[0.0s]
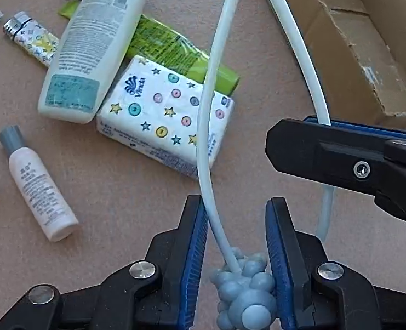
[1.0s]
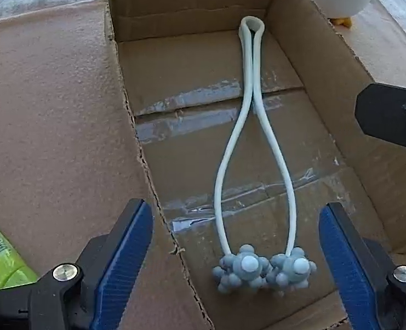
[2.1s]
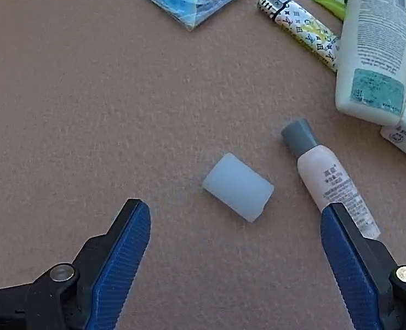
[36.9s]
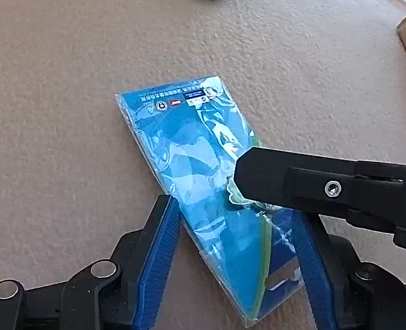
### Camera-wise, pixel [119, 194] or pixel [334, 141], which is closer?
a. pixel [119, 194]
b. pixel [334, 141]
a.

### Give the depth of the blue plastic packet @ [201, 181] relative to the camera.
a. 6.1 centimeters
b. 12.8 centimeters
b.

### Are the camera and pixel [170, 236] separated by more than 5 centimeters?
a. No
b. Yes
b.

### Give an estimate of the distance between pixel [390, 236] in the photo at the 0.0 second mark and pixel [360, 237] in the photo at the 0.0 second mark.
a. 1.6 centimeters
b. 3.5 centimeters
b.

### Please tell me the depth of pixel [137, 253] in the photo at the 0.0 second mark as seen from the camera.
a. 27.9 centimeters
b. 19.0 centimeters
b.

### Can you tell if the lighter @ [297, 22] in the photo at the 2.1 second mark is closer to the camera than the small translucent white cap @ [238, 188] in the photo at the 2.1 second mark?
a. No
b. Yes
a.

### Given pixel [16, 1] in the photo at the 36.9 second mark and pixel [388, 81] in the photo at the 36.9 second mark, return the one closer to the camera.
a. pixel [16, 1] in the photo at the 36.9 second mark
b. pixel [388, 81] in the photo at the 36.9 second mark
a.

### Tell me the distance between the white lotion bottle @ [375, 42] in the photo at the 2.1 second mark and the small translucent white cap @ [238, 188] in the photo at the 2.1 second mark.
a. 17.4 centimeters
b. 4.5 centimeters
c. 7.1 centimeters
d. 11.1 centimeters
d.

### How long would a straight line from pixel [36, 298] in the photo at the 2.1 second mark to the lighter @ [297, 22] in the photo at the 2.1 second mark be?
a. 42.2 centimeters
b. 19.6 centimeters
b.

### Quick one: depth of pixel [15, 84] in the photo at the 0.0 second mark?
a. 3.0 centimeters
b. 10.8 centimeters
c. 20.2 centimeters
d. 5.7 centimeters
c.

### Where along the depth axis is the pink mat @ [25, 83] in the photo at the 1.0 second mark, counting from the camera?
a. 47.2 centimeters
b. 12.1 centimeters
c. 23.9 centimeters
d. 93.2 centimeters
c.

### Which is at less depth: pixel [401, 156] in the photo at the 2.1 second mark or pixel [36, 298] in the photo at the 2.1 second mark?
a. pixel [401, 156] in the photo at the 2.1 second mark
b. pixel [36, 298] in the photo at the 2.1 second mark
b.

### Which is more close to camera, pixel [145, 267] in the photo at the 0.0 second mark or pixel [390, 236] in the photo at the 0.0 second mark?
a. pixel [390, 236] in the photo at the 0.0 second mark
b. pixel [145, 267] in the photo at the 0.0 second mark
b.

